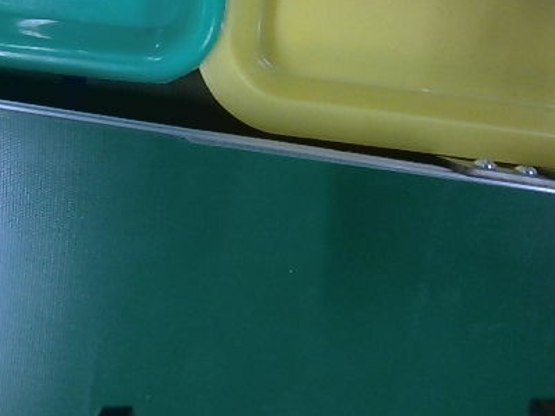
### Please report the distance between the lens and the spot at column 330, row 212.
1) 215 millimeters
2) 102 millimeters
1)

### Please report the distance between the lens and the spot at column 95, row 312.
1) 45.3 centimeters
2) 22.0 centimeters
2)

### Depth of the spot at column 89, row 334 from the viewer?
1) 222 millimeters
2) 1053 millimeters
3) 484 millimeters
1)

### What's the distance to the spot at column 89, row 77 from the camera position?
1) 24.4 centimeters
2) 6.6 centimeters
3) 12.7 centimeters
1)

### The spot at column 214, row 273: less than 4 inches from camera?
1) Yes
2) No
2)

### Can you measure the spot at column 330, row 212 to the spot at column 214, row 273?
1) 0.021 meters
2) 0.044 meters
2)

